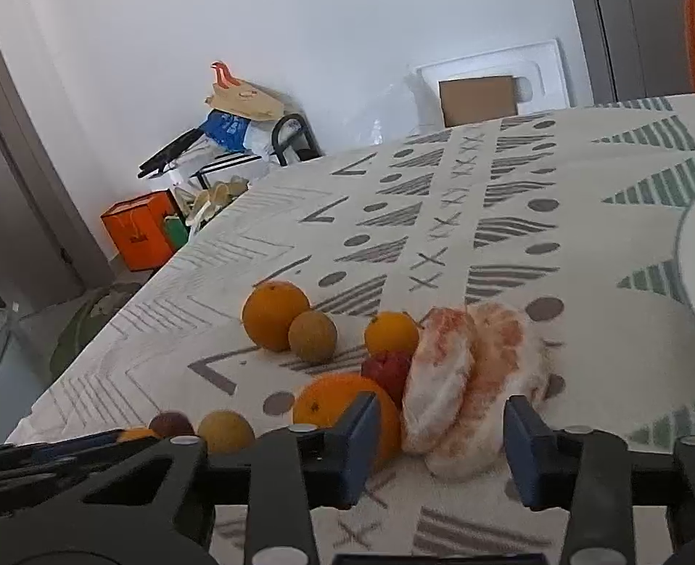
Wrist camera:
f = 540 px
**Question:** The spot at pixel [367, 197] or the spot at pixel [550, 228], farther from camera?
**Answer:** The spot at pixel [367, 197].

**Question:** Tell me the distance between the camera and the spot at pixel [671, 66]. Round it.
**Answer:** 1.29 m.

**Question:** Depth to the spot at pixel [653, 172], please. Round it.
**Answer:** 0.29 m.

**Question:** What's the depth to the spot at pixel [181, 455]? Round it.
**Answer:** 0.09 m.

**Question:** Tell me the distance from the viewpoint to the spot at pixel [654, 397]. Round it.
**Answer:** 0.17 m.

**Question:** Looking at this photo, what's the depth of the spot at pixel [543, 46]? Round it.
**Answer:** 1.43 m.

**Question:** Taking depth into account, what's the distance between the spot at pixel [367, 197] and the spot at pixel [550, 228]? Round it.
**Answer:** 0.17 m.

